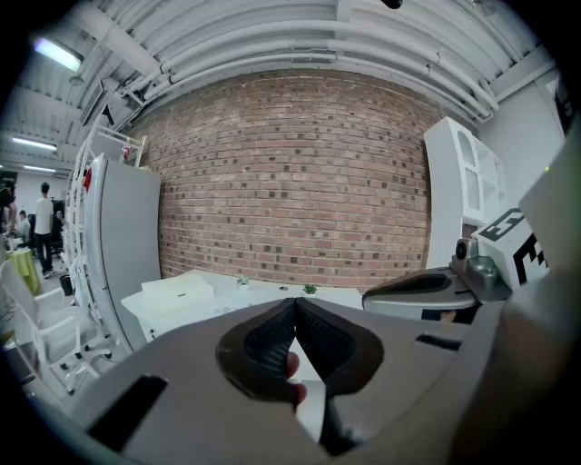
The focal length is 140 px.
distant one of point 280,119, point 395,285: Point 280,119.
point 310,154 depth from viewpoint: 0.82 metres.
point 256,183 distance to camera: 0.87 metres.
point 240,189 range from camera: 0.88 metres.
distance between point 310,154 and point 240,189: 0.52 metres.
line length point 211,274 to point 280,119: 1.24 metres.
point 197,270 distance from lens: 0.93 metres.
